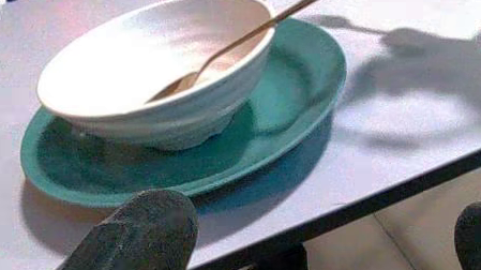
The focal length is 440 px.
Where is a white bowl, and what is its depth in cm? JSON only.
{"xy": [99, 81], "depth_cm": 29.6}
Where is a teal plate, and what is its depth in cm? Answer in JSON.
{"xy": [79, 168], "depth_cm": 26.5}
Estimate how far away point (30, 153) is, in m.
0.266
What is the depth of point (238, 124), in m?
0.297
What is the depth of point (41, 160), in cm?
26.2
